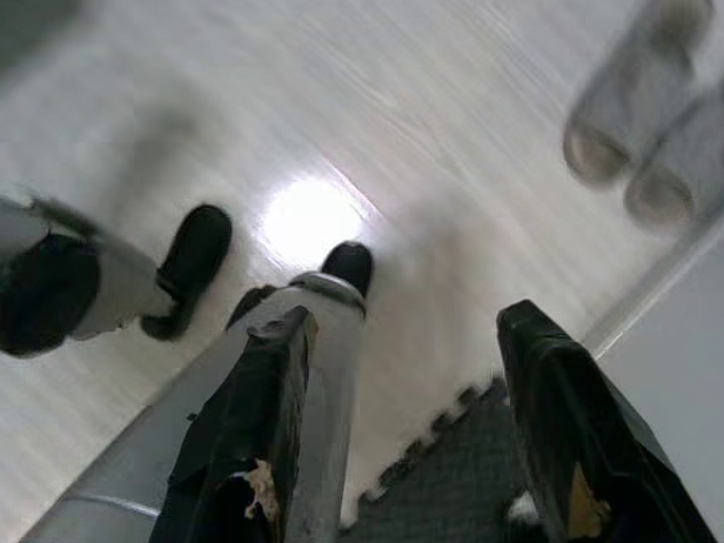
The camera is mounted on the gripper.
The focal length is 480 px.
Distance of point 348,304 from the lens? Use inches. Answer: 16.2 in
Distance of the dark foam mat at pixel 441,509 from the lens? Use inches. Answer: 24.5 in
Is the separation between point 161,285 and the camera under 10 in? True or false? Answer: false
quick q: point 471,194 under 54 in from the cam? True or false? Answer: true
